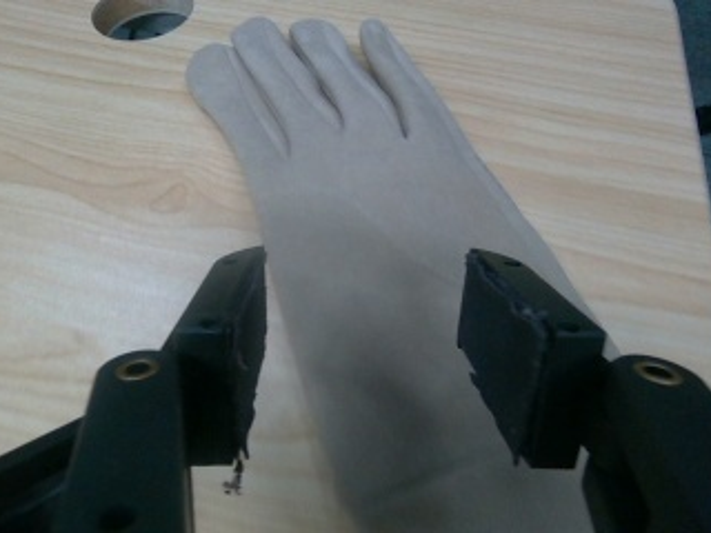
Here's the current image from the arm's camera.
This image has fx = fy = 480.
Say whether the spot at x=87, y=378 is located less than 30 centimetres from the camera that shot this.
Yes.
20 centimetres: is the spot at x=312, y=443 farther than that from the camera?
No.
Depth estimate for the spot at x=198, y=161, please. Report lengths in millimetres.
The spot at x=198, y=161 sits about 180 millimetres away.
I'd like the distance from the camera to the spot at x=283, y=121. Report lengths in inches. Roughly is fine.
Its depth is about 7 inches.
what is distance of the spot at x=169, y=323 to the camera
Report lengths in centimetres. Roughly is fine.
15 centimetres, roughly.
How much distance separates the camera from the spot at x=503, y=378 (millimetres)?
85 millimetres.
